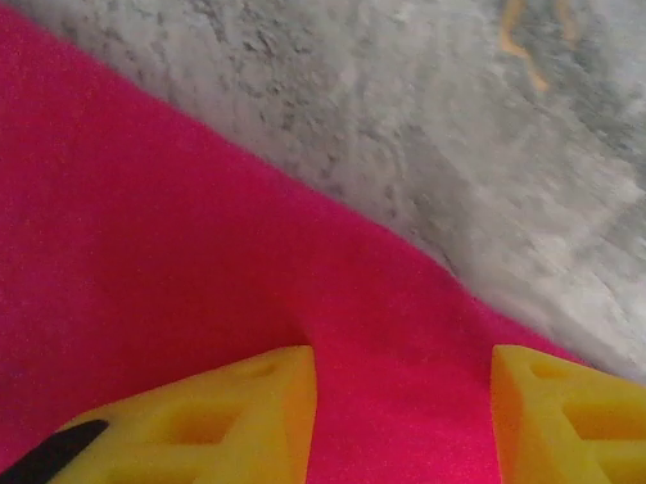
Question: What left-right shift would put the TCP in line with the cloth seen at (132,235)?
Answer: Left: 41 millimetres.

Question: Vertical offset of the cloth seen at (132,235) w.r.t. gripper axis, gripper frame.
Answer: Up: 32 millimetres.

